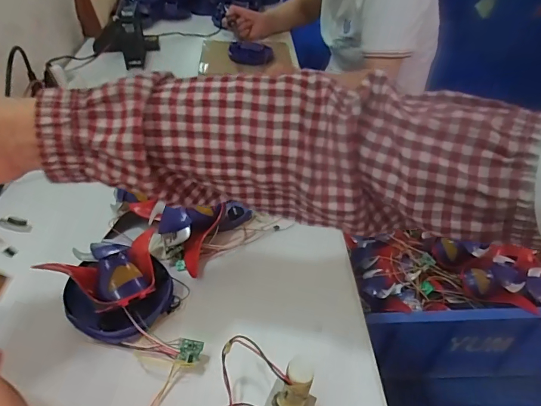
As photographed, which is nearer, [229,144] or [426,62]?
[229,144]

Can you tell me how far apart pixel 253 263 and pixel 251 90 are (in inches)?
10.87

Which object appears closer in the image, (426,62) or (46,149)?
(46,149)

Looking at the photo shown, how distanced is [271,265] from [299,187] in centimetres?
24.1

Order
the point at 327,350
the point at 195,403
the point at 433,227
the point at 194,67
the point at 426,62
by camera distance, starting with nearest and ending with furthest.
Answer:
the point at 433,227 < the point at 195,403 < the point at 327,350 < the point at 426,62 < the point at 194,67

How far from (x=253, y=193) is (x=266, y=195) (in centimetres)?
1.0

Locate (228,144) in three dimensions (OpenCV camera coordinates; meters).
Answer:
(-0.029, -0.040, 0.268)

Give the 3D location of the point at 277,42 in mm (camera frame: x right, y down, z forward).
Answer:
(18, -438, 1060)

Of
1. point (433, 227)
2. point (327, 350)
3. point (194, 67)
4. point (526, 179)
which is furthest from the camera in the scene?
point (194, 67)

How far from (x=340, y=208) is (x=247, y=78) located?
0.11 m

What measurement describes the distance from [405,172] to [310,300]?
26.1 centimetres

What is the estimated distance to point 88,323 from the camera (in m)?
0.41

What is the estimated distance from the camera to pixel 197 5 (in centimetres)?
118.0

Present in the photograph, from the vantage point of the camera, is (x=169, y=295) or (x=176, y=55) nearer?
(x=169, y=295)

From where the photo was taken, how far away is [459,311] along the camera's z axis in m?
0.61

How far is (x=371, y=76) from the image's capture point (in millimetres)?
266

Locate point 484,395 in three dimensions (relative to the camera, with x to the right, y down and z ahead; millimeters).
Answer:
(411, 369, 746)

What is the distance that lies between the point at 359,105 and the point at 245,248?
0.969 ft

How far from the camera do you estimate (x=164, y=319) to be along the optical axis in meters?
0.43

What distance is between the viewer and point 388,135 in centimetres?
25.6

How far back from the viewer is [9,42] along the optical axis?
0.69 metres

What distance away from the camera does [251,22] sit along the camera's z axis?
1021 mm

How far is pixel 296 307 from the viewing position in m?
0.45
